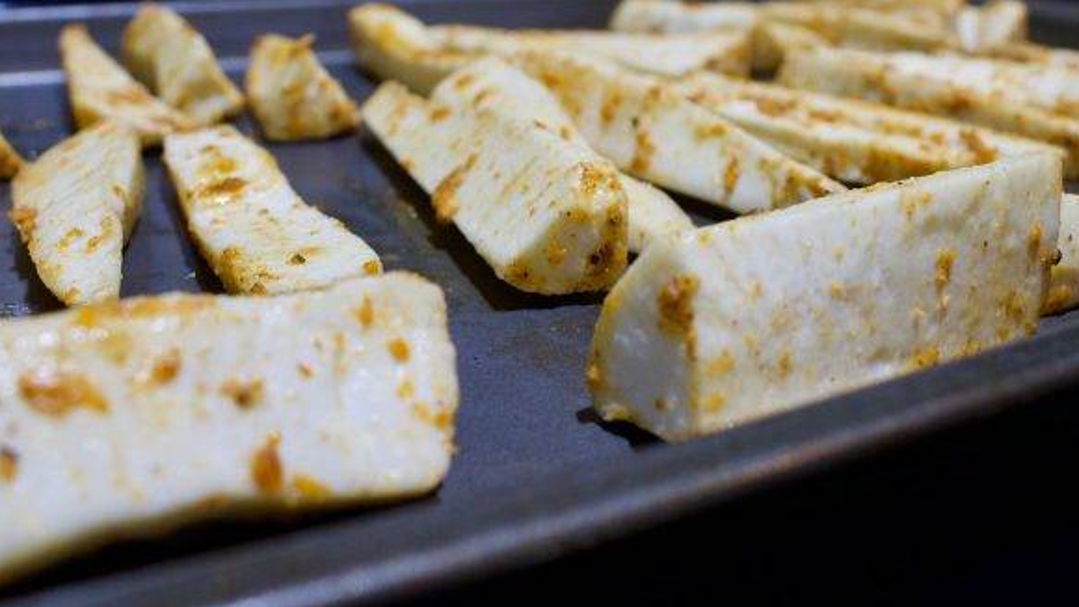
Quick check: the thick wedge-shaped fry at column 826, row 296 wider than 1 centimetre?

yes

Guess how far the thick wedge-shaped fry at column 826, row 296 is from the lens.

21.2 centimetres

